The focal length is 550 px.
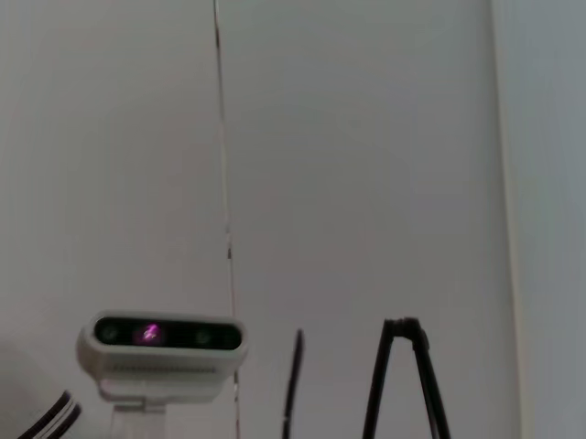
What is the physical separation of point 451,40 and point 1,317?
0.511 m

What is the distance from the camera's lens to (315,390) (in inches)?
21.53

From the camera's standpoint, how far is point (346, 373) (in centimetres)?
55.6

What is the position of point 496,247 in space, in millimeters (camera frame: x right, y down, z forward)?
(216, 29, 610)

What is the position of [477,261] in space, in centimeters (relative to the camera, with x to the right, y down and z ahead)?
(19.3, 4.4, 60.3)

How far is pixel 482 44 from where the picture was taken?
2.010ft

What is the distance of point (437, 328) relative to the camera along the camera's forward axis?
0.587 m

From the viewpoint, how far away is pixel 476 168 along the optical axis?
60.5cm

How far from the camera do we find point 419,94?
0.584m

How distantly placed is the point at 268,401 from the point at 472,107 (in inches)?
14.77

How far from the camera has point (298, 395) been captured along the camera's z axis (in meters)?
0.542

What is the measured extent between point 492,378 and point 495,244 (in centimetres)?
14.5

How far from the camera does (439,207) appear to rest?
58.9 centimetres

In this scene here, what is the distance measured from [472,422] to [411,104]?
0.344m

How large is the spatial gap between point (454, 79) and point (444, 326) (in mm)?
264

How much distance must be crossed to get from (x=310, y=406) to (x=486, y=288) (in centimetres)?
22.9

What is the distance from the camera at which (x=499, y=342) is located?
60.9cm

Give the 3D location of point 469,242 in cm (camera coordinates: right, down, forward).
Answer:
(18.3, 2.4, 60.0)
